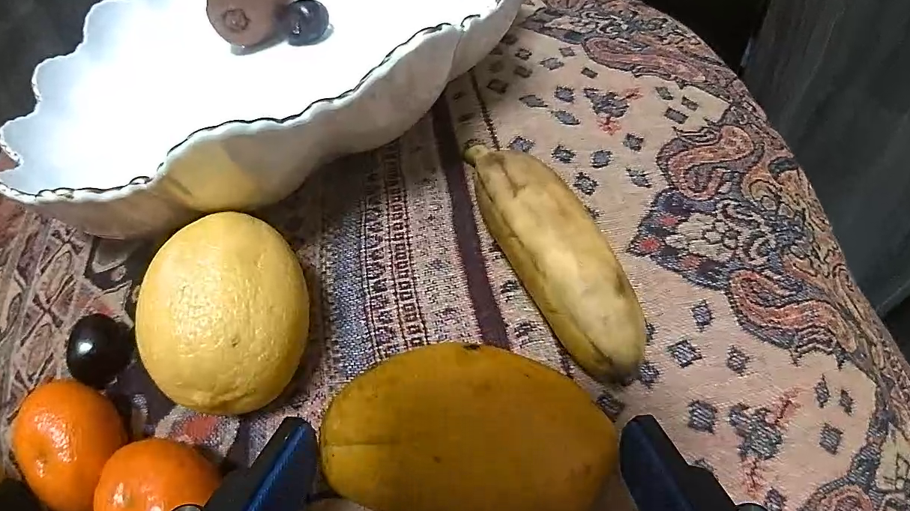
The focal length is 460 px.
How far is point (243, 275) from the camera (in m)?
0.11
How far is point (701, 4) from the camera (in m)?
0.28
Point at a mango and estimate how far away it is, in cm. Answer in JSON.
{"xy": [462, 440], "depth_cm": 9.7}
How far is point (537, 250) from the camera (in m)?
0.13
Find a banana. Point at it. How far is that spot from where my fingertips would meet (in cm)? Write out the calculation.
Where the fingertips would meet: at (470, 422), depth ≈ 12.9 cm
Banana: at (563, 261), depth ≈ 12.9 cm
Forward = object depth - fingertip depth = 12.9 - 12.9 = 0.0 cm
Right of the fingertips ≈ 2.6 cm
Down from the fingertips ≈ -4.6 cm
Distance = sqrt(forward^2 + right^2 + down^2) = sqrt(0.0^2 + 2.6^2 + (-4.6)^2) = 5.3 cm
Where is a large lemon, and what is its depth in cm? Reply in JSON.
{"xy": [221, 309], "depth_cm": 10.3}
